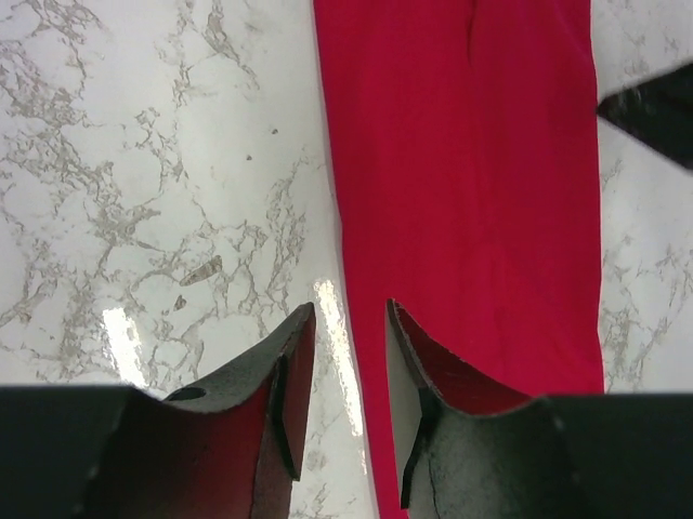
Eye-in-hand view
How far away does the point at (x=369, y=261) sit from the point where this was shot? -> about 26.8 cm
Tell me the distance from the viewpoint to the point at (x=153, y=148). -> about 23.3 cm
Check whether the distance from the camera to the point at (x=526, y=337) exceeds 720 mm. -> no
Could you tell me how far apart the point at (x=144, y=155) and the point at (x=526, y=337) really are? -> about 27.8 cm
